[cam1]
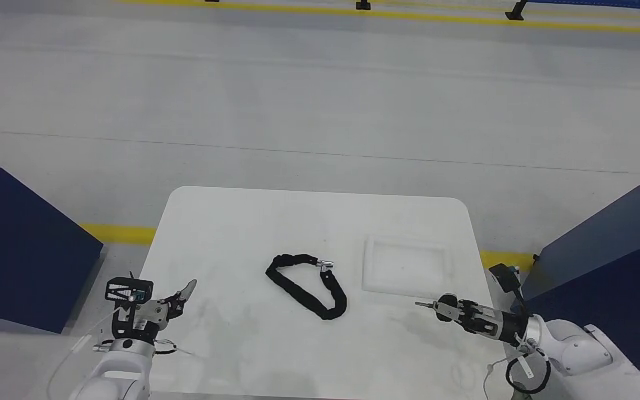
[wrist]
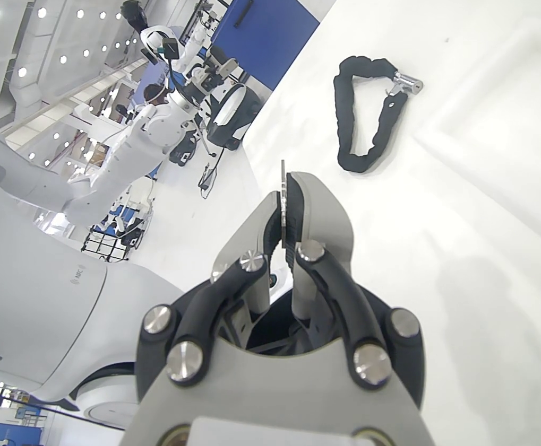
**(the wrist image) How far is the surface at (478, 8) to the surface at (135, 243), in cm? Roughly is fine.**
about 472 cm

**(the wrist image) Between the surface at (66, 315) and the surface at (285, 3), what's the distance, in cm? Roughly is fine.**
about 142 cm

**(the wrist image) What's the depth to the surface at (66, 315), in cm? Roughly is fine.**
about 37 cm

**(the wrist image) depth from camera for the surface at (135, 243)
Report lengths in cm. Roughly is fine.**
about 425 cm

